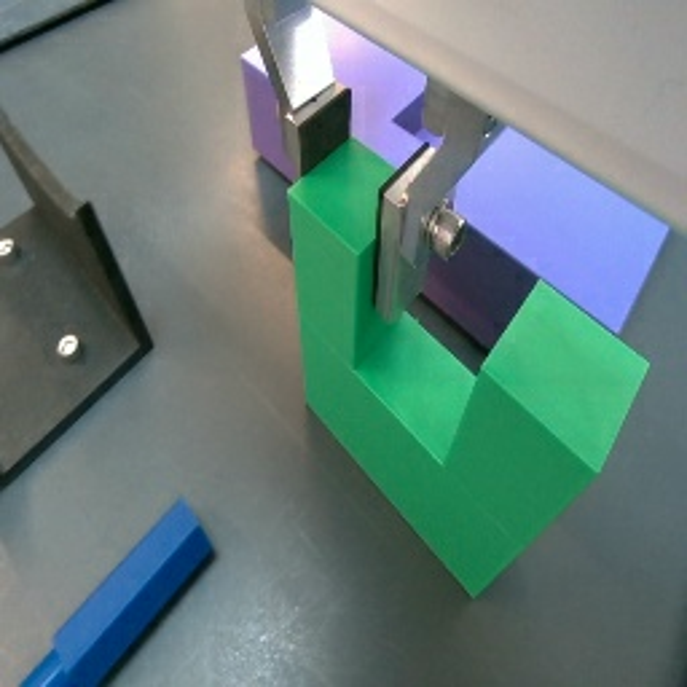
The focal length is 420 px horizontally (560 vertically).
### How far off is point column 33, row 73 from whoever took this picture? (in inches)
about 13.3 inches

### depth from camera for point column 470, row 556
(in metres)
about 0.157 metres

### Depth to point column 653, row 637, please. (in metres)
about 0.166 metres

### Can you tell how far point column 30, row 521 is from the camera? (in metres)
about 0.183 metres

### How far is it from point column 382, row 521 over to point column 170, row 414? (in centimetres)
about 11.0 centimetres

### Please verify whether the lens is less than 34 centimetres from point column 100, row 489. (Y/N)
Y

